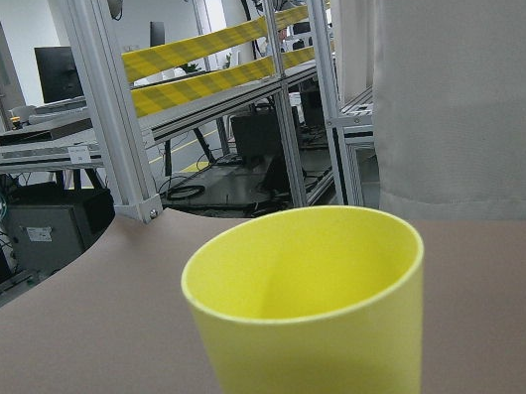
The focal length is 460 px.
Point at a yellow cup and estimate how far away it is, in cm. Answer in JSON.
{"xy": [303, 297], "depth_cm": 19.0}
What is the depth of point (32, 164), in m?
1.511
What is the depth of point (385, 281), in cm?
17.0
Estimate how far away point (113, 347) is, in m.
0.280
